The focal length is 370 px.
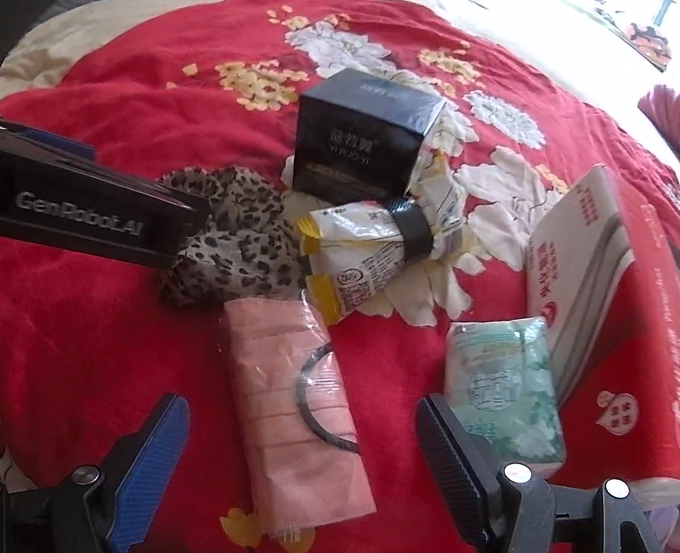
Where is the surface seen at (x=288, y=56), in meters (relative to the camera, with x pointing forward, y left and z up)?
(0.346, 0.050, 0.237)

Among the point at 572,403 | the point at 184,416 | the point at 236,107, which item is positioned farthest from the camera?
the point at 236,107

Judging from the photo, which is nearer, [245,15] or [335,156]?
[335,156]

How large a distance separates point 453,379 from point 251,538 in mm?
108

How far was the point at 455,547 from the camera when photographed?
4.90 inches

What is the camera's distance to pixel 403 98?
21.3cm

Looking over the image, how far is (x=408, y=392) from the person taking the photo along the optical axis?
0.17 metres

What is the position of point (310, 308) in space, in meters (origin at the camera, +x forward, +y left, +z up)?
(0.160, 0.013, -0.014)

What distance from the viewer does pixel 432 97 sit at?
22.4 centimetres

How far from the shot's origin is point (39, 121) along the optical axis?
212mm

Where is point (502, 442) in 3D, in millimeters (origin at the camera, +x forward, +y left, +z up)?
(121, -63, -61)

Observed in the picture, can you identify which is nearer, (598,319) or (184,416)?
(184,416)

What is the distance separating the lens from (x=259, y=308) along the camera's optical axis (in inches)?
5.95

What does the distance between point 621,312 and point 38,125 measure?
0.40 meters

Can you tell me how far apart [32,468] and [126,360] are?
75mm

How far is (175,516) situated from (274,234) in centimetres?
14.0

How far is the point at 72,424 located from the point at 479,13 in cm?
119.9

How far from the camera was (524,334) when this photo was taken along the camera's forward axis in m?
0.15

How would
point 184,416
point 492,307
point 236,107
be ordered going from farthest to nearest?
point 236,107 > point 492,307 > point 184,416

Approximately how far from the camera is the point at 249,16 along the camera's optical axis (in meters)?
0.40

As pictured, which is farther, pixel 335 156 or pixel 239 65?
pixel 239 65

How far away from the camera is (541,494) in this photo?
6.3cm

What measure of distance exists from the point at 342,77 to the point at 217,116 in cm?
10.0
